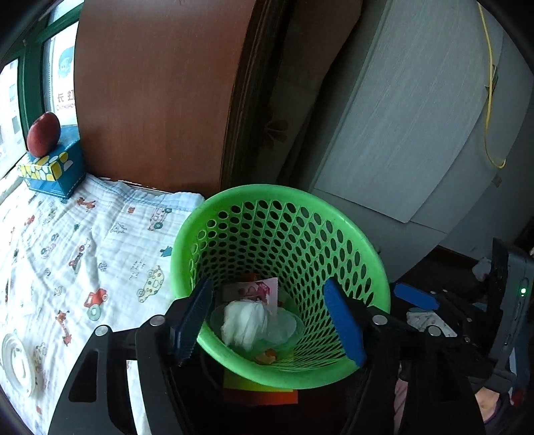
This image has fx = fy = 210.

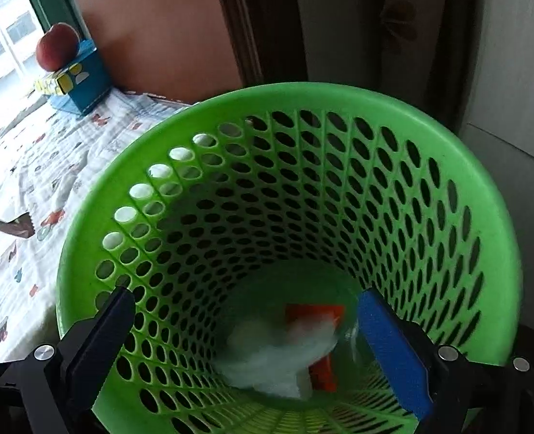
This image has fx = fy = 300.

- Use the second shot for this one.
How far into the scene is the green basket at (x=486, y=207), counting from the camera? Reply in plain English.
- The green basket at (x=486, y=207) has a depth from the camera of 14.0 centimeters.
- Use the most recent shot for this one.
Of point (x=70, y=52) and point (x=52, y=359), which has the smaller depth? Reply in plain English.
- Between point (x=70, y=52) and point (x=52, y=359), the lens is nearest to point (x=52, y=359).
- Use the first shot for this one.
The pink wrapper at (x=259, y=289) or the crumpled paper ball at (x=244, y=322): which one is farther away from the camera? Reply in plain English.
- From the camera's viewpoint, the farther of the pink wrapper at (x=259, y=289) and the crumpled paper ball at (x=244, y=322) is the pink wrapper.
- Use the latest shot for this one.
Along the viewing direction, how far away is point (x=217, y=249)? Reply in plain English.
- The depth of point (x=217, y=249) is 31.5 centimeters.
